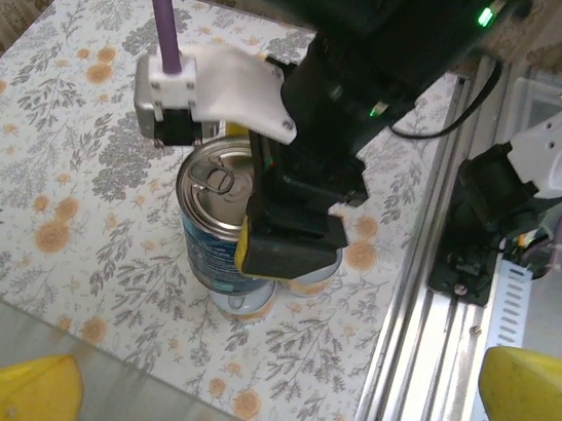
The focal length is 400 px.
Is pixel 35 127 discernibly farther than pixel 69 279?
Yes

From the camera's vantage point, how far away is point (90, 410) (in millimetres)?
423

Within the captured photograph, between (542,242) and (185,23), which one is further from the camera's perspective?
(185,23)

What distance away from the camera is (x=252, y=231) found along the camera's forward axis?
0.726 feet

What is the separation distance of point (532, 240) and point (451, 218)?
10.9cm

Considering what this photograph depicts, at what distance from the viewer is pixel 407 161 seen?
0.572 m

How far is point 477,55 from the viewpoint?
0.668 metres

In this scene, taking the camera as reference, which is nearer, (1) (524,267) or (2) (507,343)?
(2) (507,343)

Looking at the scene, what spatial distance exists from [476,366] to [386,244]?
17.2 centimetres

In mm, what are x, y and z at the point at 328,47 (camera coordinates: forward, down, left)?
(189, -76, -22)

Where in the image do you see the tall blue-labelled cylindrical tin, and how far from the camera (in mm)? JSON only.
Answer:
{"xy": [213, 188], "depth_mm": 269}

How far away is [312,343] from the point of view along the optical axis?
46.0cm

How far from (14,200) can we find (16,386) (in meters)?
0.561

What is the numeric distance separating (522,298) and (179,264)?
1.397 ft

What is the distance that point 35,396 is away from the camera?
0.251 feet

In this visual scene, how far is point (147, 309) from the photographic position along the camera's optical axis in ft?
1.554

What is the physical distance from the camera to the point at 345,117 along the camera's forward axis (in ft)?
0.655

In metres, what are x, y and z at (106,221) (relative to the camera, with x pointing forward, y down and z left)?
(0.524, 0.014, 0.232)
